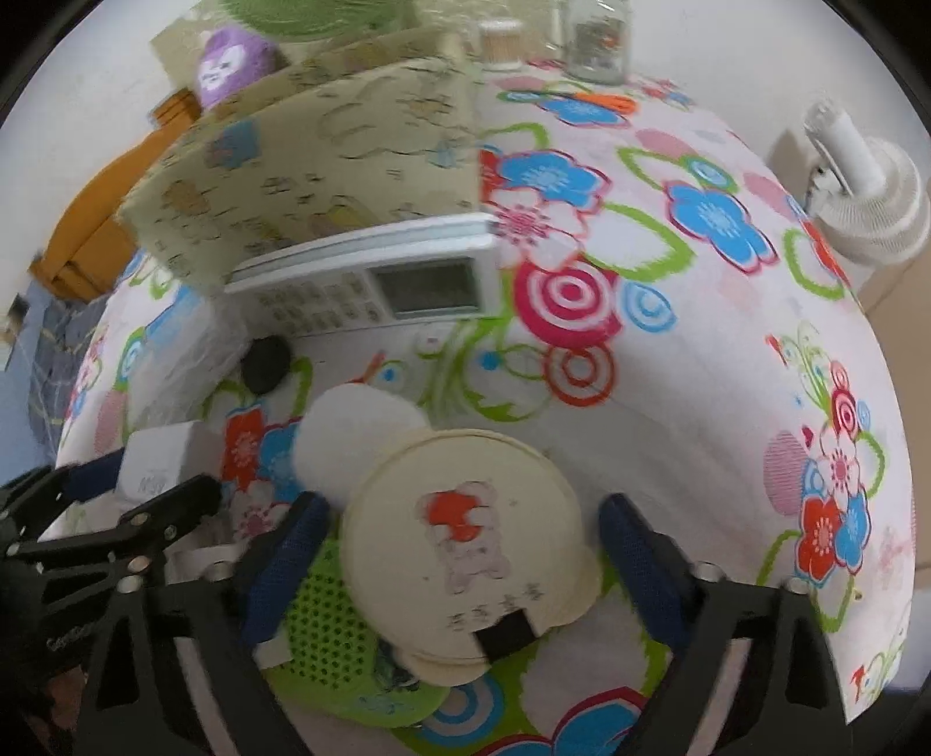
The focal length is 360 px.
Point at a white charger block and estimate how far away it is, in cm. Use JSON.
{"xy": [163, 457], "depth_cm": 11.6}
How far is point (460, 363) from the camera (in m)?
0.145
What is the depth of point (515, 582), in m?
0.092
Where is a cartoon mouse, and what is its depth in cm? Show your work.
Pixel: (460, 518)
Edge pixels: (435, 547), (498, 524)
Apparent span = sqrt((498 - 435)^2 + (547 - 524)^2) = 67 px
True span: about 1.9 cm
Distance = focal length * true span / apparent span = 360 * 1.9 / 67 = 10.2 cm
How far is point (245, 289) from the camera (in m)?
0.129
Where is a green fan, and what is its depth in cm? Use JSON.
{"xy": [341, 670], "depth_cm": 9.6}
